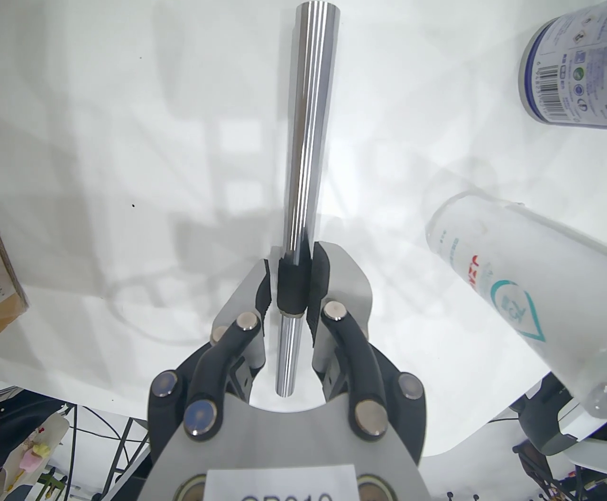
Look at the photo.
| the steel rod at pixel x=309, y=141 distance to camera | 9 cm. |
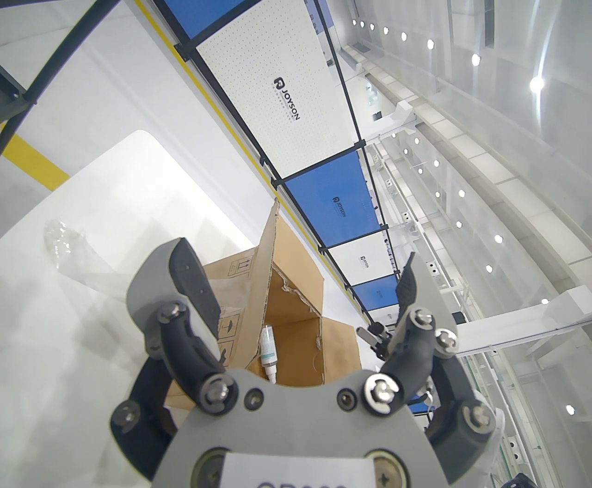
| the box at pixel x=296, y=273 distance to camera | 53 cm. |
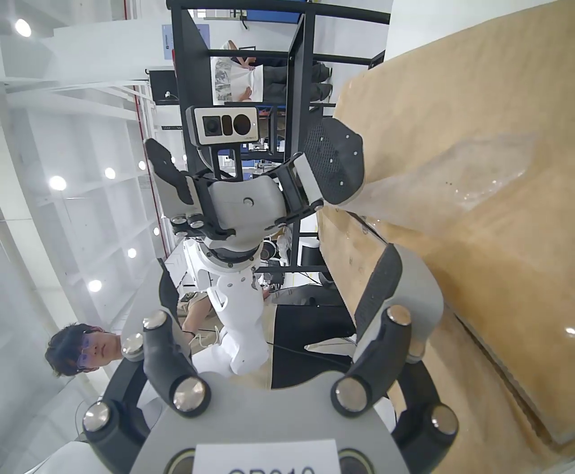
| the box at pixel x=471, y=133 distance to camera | 9 cm. |
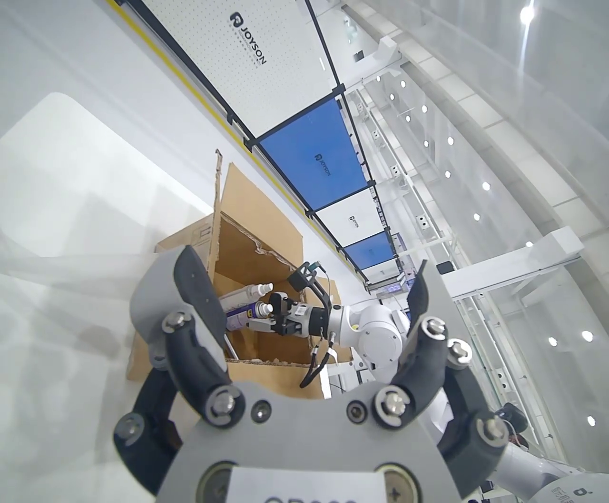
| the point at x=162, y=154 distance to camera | 141 cm. |
